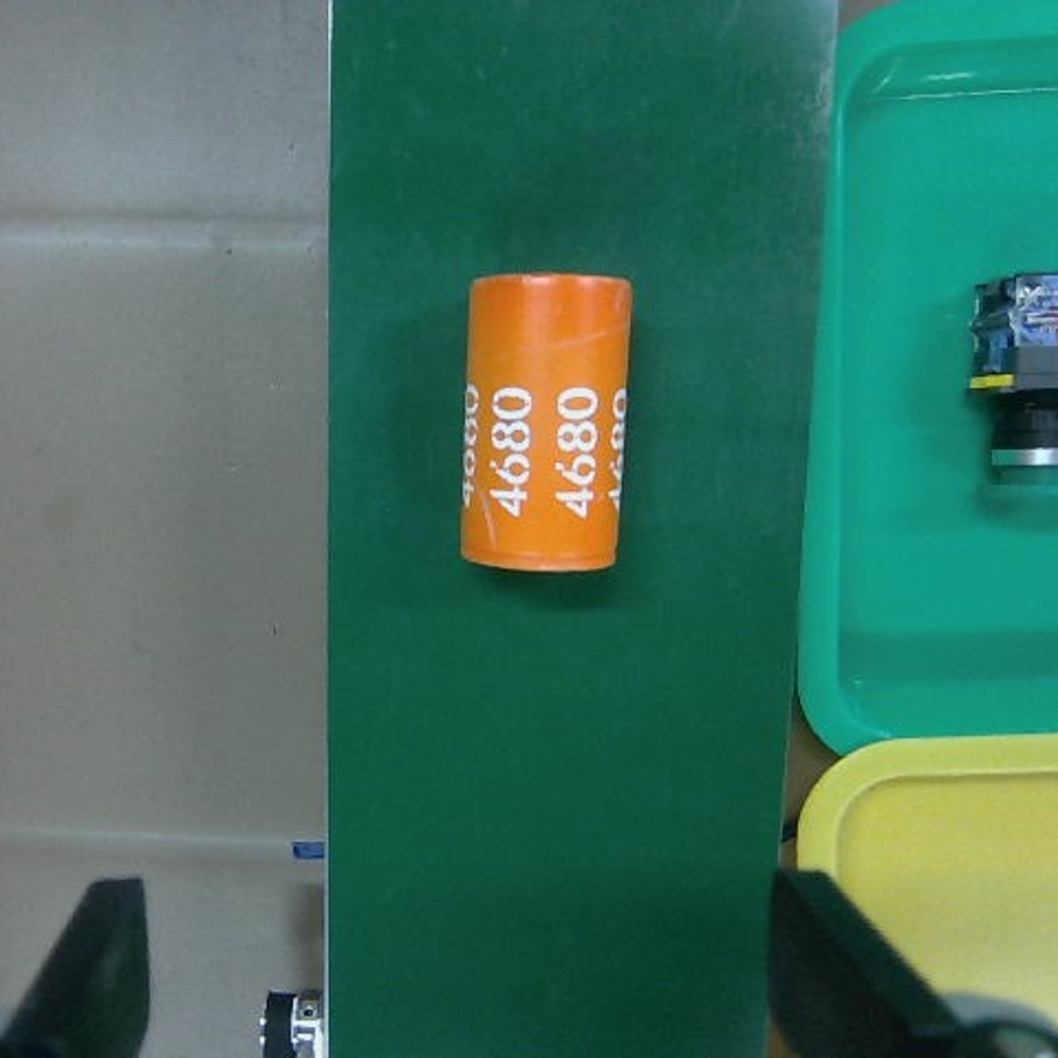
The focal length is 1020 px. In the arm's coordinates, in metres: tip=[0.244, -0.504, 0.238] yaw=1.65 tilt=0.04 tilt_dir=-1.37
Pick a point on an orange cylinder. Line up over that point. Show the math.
Orange cylinder: pixel (545, 358)
Going straight down, the gripper lands at: (440, 661)
Gap right in the image ≈ 0.030 m
Gap up in the image ≈ 0.093 m
Image right, in the arm's axes = (cos(yaw), sin(yaw)) = (cos(1.65), sin(1.65)) = (-0.079, 0.997)
Image up, in the arm's axes = (-sin(yaw), cos(yaw)) = (-0.997, -0.079)
Move = gap right · image right + gap up · image up = 0.030 · (-0.079, 0.997) + 0.093 · (-0.997, -0.079) = (-0.095, 0.023) m
New position = tip + move = (0.244, -0.504) + (-0.095, 0.023) = (0.149, -0.481) m
Distance to move = √((-0.095)² + 0.023²) = 0.098 m
Already lined up (within 0.02 m)? 0.098 ≥ 0.02, so no
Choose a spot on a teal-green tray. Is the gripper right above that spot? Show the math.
Teal-green tray: pixel (937, 605)
Going straight down, the gripper lands at: (440, 661)
Gap right in the image ≈ 0.189 m
Gap up in the image ≈ 0.005 m
Image right, in the arm's axes = (cos(yaw), sin(yaw)) = (cos(1.65), sin(1.65)) = (-0.079, 0.997)
Image up, in the arm's axes = (-sin(yaw), cos(yaw)) = (-0.997, -0.079)
Move = gap right · image right + gap up · image up = 0.189 · (-0.079, 0.997) + 0.005 · (-0.997, -0.079) = (-0.020, 0.188) m
New position = tip + move = (0.244, -0.504) + (-0.020, 0.188) = (0.224, -0.316) m
Distance to move = √((-0.020)² + 0.188²) = 0.189 m
Lined up (within 0.02 m)? 0.189 ≥ 0.02, so no
